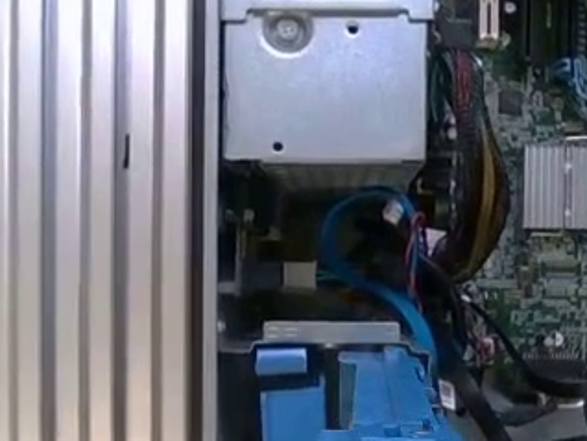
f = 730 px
Query: In the actual world, pixel <521, 152> is how far from pixel <167, 124>, in cm? No need to be exact.
Result: 19 cm.
Query: Are the camera and pixel <325, 23> separated by more than 40 cm?
Result: No.
Query: Which is closest to the camera between pixel <407, 358> and pixel <521, 152>?
Result: Pixel <407, 358>.
Query: I need the actual distance from pixel <325, 23> to pixel <407, 358>, not the on-screen one. Give it in cm. No need to be exact.
Result: 11 cm.
Query: Not the pixel distance, the real one: how far is pixel <576, 318> from pixel <355, 52>, in cm? No need to be exact.
Result: 21 cm.
